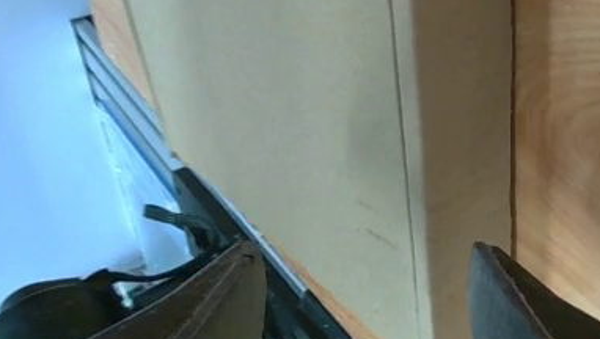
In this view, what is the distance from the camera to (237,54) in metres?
0.212

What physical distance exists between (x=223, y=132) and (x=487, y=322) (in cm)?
15.2

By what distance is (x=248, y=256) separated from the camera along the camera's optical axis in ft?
0.449

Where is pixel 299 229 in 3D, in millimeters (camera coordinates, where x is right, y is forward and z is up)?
(0, 228, -20)

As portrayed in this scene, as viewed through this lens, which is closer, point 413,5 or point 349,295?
point 413,5

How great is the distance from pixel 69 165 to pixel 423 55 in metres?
0.553

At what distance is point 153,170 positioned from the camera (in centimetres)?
52.7

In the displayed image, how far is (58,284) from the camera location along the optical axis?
0.344 m

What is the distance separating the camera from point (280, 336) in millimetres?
380

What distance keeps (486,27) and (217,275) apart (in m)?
0.078

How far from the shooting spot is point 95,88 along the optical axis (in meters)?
0.602

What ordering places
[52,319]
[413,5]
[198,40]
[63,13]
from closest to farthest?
[413,5] < [198,40] < [52,319] < [63,13]

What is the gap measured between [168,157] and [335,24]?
341mm

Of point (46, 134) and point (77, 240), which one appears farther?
point (77, 240)

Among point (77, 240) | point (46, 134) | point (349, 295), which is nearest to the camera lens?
point (349, 295)

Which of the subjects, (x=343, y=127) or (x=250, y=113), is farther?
(x=250, y=113)

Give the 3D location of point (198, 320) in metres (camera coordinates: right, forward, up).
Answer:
(-0.015, 0.100, -0.022)

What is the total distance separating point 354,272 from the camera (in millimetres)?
203

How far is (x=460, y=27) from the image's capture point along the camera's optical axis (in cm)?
14.1

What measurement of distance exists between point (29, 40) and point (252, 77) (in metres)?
0.409

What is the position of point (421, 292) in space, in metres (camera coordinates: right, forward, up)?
(0.032, 0.172, -0.032)

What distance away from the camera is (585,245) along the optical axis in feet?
0.505
